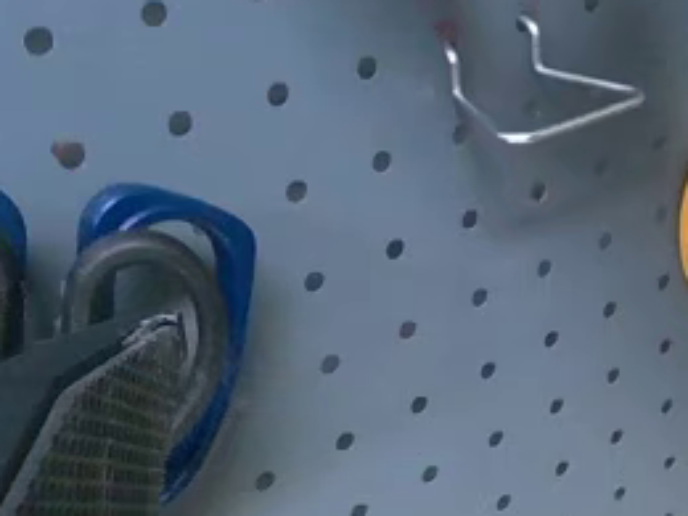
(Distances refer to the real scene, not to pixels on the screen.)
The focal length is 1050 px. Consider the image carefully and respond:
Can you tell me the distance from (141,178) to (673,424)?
0.21 metres

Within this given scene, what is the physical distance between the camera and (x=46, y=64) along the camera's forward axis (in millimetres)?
211

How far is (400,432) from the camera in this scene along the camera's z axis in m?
0.28

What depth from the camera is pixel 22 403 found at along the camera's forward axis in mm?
82

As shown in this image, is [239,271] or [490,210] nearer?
[239,271]

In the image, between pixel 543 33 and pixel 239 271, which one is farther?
pixel 543 33

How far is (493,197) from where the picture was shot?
277 mm

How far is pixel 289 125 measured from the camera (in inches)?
9.49

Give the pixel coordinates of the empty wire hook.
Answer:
(533, 91)

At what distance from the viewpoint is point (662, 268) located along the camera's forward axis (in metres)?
0.32

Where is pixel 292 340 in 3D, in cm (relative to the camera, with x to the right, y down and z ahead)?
(-1.2, 2.0, 25.9)

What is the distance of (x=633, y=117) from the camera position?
294mm

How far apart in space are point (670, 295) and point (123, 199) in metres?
0.19

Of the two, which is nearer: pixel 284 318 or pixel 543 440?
pixel 284 318

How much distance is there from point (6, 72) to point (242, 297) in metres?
0.06

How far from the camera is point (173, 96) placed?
225 mm

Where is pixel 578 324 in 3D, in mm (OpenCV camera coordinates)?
(70, 20, 307)

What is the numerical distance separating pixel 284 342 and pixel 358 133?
54 mm
